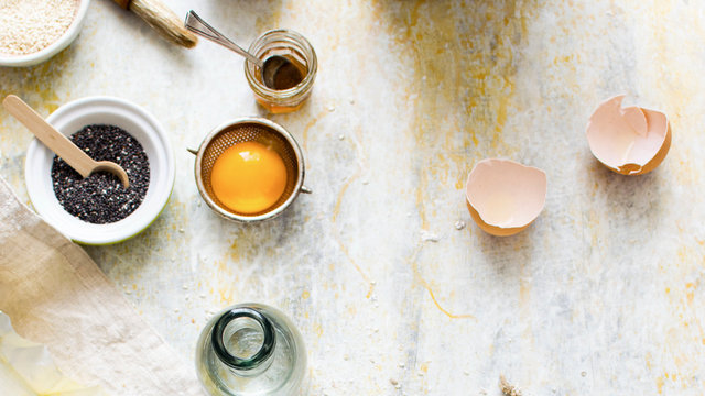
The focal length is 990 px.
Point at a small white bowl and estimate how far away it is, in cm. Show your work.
Location: (133, 128)
Endpoints: (49, 222), (153, 117)
Apparent span = √((153 − 49)² + (222 − 117)²) = 148 px
True span ≈ 8.2 cm
Depth = focal length × true span / apparent span = 990 × 8.2 / 148 = 54.9 cm
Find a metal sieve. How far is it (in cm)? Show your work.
Location: (257, 135)
Endpoints: (188, 150), (303, 168)
Apparent span = √((303 − 188)² + (168 − 150)²) = 116 px
True span ≈ 6.5 cm
Depth = focal length × true span / apparent span = 990 × 6.5 / 116 = 55.5 cm
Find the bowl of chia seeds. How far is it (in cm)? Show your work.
Location: (102, 189)
Endpoints: (58, 229), (148, 112)
Apparent span = √((148 − 58)² + (229 − 112)²) = 148 px
True span ≈ 8.2 cm
Depth = focal length × true span / apparent span = 990 × 8.2 / 148 = 54.9 cm
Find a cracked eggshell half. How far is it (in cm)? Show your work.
Location: (628, 136)
Endpoints: (588, 122), (668, 151)
Apparent span = √((668 − 588)² + (151 − 122)²) = 85 px
True span ≈ 4.8 cm
Depth = focal length × true span / apparent span = 990 × 4.8 / 85 = 55.9 cm
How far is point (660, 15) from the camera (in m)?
0.582
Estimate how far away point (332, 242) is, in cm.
57.1
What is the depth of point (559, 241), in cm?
57.4
